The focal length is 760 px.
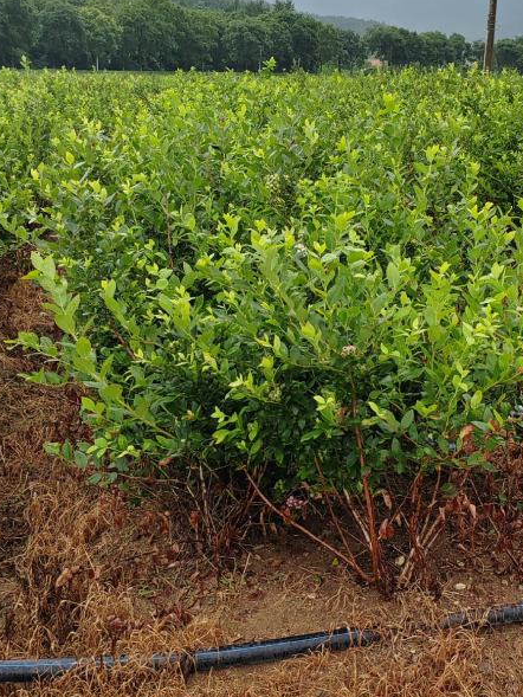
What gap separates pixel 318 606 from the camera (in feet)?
8.07

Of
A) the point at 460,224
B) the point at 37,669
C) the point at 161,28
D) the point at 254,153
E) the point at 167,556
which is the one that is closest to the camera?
the point at 37,669

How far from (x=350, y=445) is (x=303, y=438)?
0.76ft

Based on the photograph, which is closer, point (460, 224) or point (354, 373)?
point (354, 373)

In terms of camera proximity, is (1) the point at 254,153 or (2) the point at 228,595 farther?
(1) the point at 254,153

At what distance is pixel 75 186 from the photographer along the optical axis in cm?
338

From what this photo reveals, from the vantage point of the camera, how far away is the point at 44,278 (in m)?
2.41

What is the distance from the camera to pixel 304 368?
2.32m

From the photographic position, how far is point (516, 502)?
2.74 metres

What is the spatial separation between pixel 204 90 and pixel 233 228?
5.08m

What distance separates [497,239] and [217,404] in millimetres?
1197

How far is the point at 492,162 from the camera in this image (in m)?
5.85

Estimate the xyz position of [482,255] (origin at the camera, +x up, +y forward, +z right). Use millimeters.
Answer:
(340, 2714, 803)

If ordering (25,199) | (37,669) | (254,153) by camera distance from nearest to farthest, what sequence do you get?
(37,669) → (254,153) → (25,199)

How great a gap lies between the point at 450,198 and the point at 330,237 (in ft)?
6.25

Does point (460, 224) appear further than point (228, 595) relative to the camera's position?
Yes

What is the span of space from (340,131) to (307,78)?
19.8 ft

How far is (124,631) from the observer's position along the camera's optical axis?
2.39 meters

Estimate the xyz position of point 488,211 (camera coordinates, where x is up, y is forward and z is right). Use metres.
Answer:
(0.53, 2.90, 0.88)

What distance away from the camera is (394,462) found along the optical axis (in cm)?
249

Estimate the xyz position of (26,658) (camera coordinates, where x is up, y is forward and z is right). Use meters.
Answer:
(-0.93, 2.36, -0.70)

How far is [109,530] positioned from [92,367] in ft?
2.98

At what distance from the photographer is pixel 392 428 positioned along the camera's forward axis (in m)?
2.14
